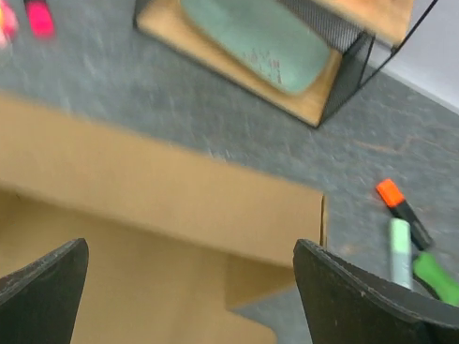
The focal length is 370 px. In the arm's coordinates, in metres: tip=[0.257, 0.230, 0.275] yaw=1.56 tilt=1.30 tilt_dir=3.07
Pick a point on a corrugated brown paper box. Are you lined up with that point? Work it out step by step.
Corrugated brown paper box: pixel (192, 233)
Going straight down, the gripper lands at: (143, 318)
Error right in the picture ≈ 0.016 m
Error up in the picture ≈ 0.032 m
Picture right, in the arm's axes = (cos(yaw), sin(yaw)) = (cos(1.56), sin(1.56)) = (0.011, 1.000)
Picture up, in the arm's axes = (-sin(yaw), cos(yaw)) = (-1.000, 0.011)
Move = error right × picture right + error up × picture up = 0.016 × (0.011, 1.000) + 0.032 × (-1.000, 0.011) = (-0.032, 0.016) m
New position = tip + move = (0.257, 0.230) + (-0.032, 0.016) = (0.225, 0.246) m
Distance to move = √((-0.032)² + 0.016²) = 0.036 m
Lined up (within 0.02 m)? 0.036 ≥ 0.02, so no
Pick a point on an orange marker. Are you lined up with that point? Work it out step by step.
Orange marker: pixel (388, 190)
Going straight down, the gripper lands at: (143, 318)
Error right in the picture ≈ 0.324 m
Error up in the picture ≈ 0.170 m
Picture right, in the arm's axes = (cos(yaw), sin(yaw)) = (cos(1.56), sin(1.56)) = (0.011, 1.000)
Picture up, in the arm's axes = (-sin(yaw), cos(yaw)) = (-1.000, 0.011)
Move = error right × picture right + error up × picture up = 0.324 × (0.011, 1.000) + 0.170 × (-1.000, 0.011) = (-0.166, 0.326) m
New position = tip + move = (0.257, 0.230) + (-0.166, 0.326) = (0.091, 0.556) m
Distance to move = √((-0.166)² + 0.326²) = 0.366 m
Lined up (within 0.02 m)? 0.366 ≥ 0.02, so no
